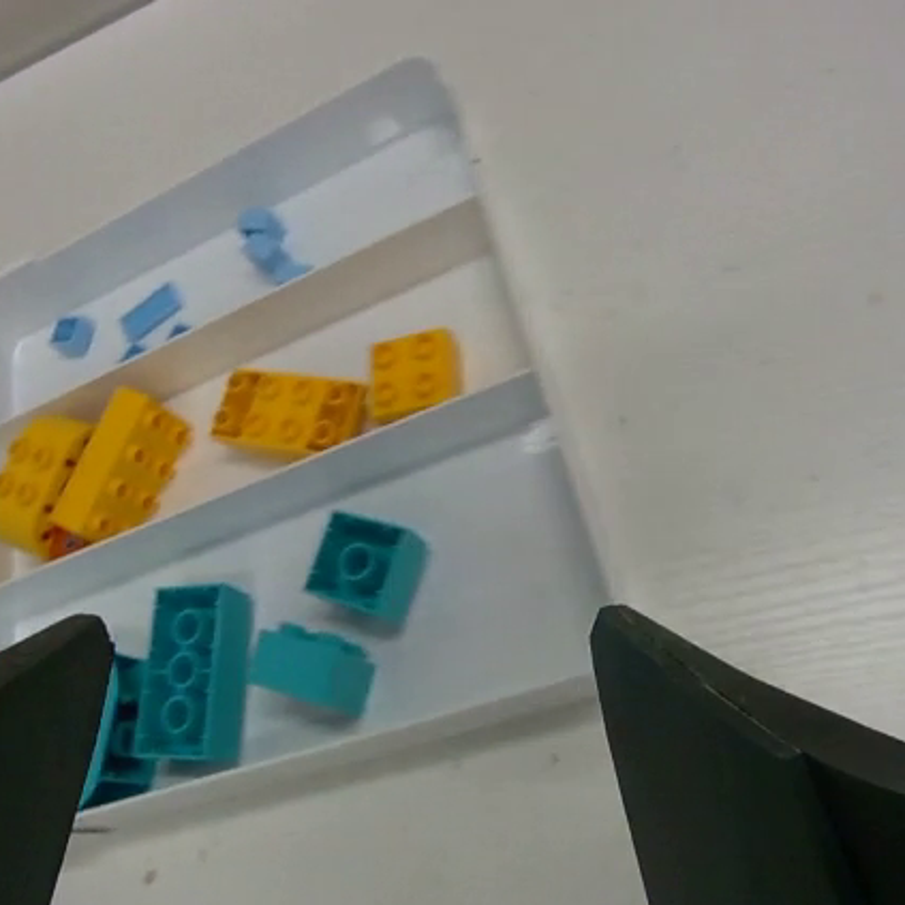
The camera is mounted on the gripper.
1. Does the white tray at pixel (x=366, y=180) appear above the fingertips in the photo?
Yes.
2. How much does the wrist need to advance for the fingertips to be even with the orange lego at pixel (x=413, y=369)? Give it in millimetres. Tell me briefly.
Something like 161 mm.
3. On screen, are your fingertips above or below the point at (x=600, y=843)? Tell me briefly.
The fingertips appear above the point at (x=600, y=843) in the 2D image.
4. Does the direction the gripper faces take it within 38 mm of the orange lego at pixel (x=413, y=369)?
No.
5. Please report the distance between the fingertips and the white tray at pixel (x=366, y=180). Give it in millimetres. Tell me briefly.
Around 285 mm, I'd say.
